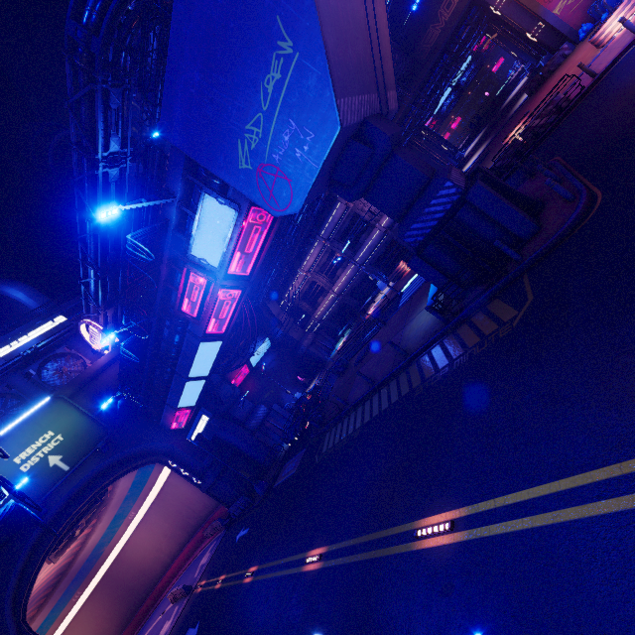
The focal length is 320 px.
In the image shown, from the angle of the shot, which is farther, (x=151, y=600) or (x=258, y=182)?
(x=151, y=600)

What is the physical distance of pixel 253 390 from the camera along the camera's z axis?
36.3 meters

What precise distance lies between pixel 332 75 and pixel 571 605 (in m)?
12.3

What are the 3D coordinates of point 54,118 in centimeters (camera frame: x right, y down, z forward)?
(-5123, -3869, 6175)

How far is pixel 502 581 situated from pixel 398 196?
12184 mm

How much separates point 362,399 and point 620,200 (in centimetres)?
1296

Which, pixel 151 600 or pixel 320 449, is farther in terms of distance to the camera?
pixel 151 600

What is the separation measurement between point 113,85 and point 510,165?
24.4 meters

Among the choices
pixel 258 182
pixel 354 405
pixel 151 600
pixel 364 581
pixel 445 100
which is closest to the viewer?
pixel 364 581

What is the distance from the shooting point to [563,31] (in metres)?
24.4

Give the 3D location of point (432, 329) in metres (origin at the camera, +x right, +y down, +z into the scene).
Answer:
(5.16, 0.56, 14.30)

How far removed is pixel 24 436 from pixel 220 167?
26118 mm

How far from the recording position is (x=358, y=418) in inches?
642

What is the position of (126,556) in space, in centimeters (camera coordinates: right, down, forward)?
(-2451, 3063, 4075)

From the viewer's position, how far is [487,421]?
25.5ft

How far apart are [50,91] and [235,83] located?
247 feet

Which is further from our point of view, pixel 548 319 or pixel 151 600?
pixel 151 600

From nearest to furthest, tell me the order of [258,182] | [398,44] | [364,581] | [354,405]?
[364,581] < [258,182] < [354,405] < [398,44]

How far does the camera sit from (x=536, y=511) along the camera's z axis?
5.36 meters

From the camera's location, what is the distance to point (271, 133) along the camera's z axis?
1041 cm

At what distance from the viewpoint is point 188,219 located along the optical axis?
574 inches

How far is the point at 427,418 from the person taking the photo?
1035 centimetres

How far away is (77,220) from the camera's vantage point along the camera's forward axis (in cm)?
2397
